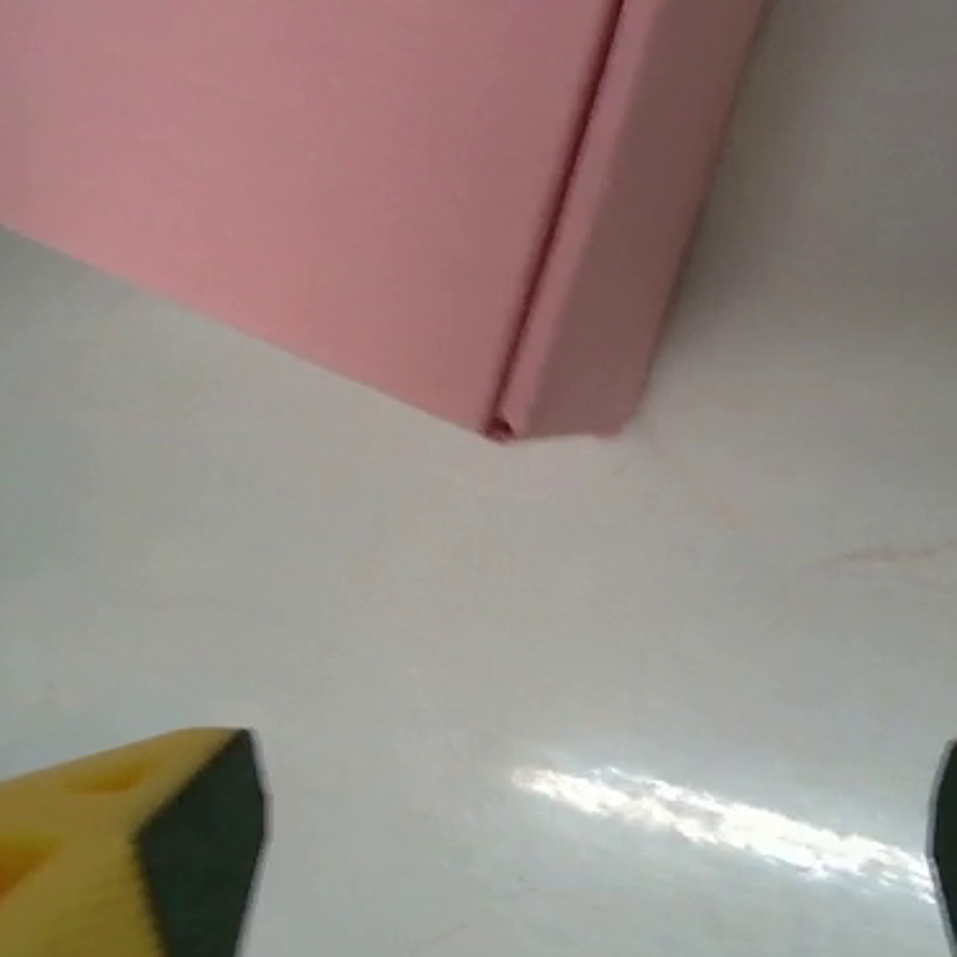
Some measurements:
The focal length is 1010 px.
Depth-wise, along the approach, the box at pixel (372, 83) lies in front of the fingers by 2.9 in.
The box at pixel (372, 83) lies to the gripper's left.
